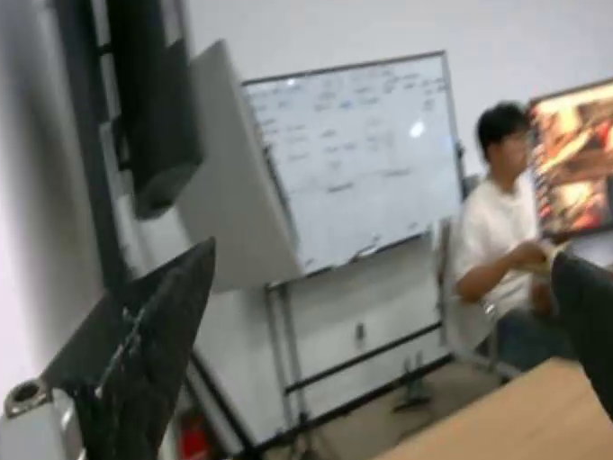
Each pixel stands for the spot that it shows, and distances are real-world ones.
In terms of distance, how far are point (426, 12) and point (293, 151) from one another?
1308 millimetres

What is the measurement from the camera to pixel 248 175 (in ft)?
5.136

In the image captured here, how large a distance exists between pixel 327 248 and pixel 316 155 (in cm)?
45.8

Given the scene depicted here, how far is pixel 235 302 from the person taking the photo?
281.3cm

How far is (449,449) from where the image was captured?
67.3cm

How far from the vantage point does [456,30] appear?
3.246m

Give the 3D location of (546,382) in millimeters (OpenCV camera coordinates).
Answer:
(462, 218, 783)

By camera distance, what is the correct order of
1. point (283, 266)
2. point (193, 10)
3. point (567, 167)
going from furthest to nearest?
point (193, 10) → point (283, 266) → point (567, 167)

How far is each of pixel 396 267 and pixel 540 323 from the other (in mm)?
1522

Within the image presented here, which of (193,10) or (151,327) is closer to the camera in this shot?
(151,327)

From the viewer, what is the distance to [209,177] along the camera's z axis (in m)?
1.634

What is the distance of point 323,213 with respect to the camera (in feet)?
9.435

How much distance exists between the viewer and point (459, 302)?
196.1 cm

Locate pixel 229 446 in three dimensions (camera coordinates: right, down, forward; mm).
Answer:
(-460, 989, 2657)

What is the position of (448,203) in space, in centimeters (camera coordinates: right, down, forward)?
(108.1, -14.9, 323.0)

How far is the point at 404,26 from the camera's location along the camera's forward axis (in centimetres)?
312.2

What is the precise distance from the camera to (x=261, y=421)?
2.861m

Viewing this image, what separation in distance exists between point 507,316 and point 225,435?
1.738 m

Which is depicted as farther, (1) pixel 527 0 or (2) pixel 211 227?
(1) pixel 527 0

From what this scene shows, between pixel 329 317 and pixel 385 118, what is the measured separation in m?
1.105

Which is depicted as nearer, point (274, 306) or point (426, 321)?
point (274, 306)

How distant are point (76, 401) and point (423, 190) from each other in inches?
126.98

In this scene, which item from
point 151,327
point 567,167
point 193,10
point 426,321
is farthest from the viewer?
point 426,321
